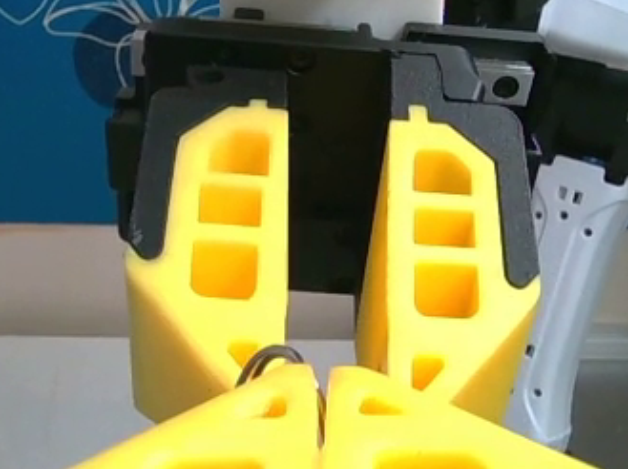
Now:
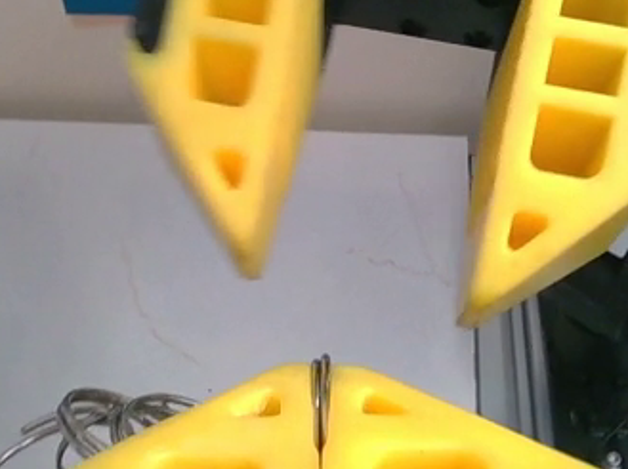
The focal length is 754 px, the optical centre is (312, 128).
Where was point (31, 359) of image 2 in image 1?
out of view
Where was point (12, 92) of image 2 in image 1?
out of view
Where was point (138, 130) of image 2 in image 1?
[28, 343]
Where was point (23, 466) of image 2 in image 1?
out of view
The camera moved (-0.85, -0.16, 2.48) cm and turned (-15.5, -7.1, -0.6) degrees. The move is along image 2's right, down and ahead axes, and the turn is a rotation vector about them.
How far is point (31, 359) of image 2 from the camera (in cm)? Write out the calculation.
Same point in image 1: out of view, so can't triangulate
Depth by eye ≈ 62.5 cm
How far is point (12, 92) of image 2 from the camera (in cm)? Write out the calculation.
Same point in image 1: out of view, so can't triangulate
Depth by eye ≈ 92.7 cm
